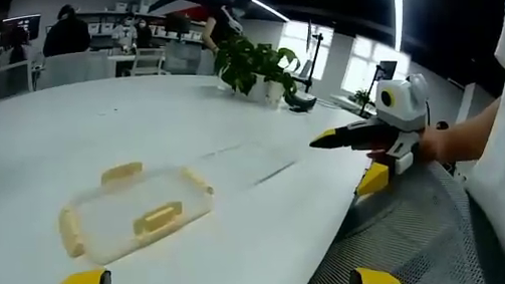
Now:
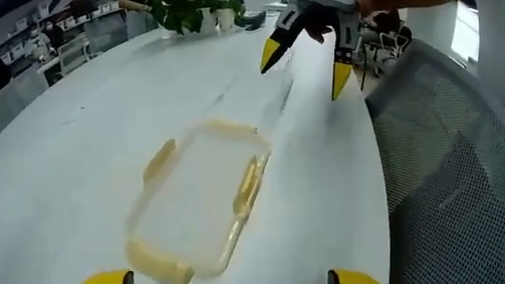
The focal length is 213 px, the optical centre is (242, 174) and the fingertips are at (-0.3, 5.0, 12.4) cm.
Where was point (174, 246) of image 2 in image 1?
[88, 228]
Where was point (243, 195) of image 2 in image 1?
[147, 223]
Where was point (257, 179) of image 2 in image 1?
[174, 222]
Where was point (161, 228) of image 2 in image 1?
[91, 214]
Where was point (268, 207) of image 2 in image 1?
[172, 248]
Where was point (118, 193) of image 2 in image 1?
[87, 179]
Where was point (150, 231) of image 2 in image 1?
[85, 211]
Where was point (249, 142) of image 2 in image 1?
[196, 194]
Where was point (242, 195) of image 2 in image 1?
[145, 222]
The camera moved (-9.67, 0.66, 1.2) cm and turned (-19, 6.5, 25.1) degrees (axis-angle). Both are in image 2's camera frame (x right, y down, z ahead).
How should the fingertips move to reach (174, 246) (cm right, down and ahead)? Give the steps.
Same point in image 1: (88, 228)
Lens distortion: too large to triangulate
Estimated depth ≈ 17.3 cm
Right of the camera ≈ -6.0 cm
Down from the camera ≈ 6.3 cm
Offset = (right, down, depth) - fingertips = (-6.0, 6.3, 17.3) - (-0.3, 5.0, 12.4) = (-5.7, 1.3, 4.9) cm
Between the fingers? no
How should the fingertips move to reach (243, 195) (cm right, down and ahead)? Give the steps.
Same point in image 1: (147, 223)
Lens distortion: small
Corrected for the turn = (147, 223) rotated by (19, -6.5, -25.1) degrees = (138, 195)
Parallax in x = 138 - 243 = -105 px
Pixels from centre = 138 - 242 = -104 px
Depth = (focal length · move right - pixels from centre · move ahead) / parallax = (213 · (-9.67) - (-104) · 1.2) / (-105) = (-2059.71 - (-124.8)) / (-105) = -1934.91 / (-105) = 18.4 cm
Right of the camera = (x - centre x) · depth / focal length = (243 - 242) · 18.4 / 213 = 0.1 cm
Down from the camera = (y - centre y) · depth / focal length = (195 - 174) · 18.4 / 213 = 1.8 cm
Offset = (right, down, depth) - fingertips = (0.1, 1.8, 18.4) - (-0.3, 5.0, 12.4) = (0.4, -3.2, 6.0) cm
Between the fingers? no
